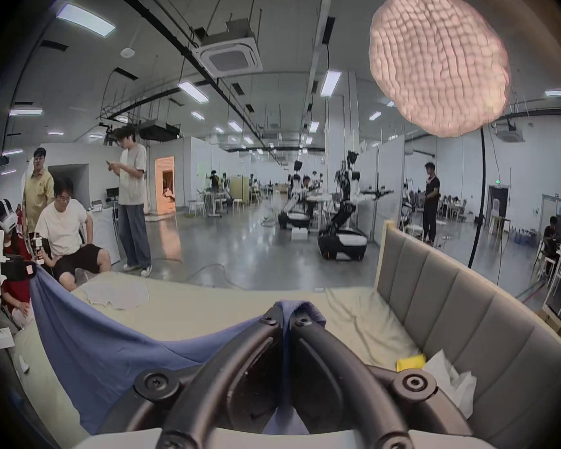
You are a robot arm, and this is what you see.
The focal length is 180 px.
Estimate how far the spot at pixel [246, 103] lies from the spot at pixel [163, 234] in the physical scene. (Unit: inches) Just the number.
222.6
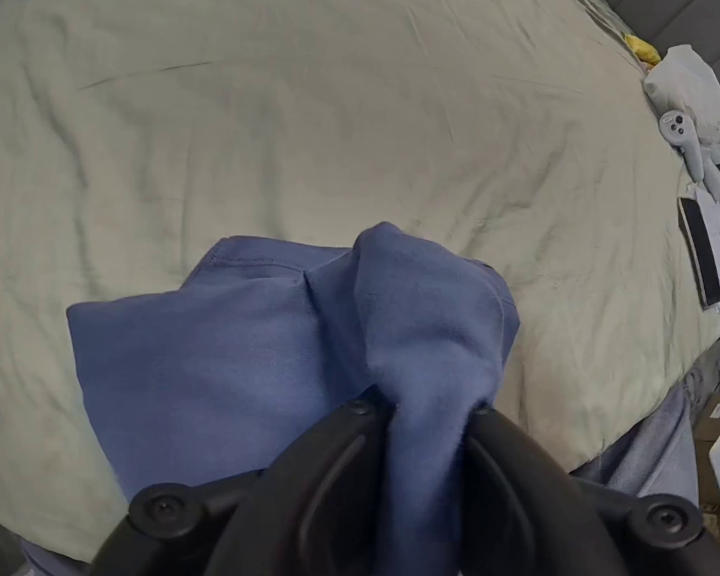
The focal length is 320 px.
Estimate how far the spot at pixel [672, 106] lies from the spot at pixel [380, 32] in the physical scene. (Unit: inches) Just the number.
20.3
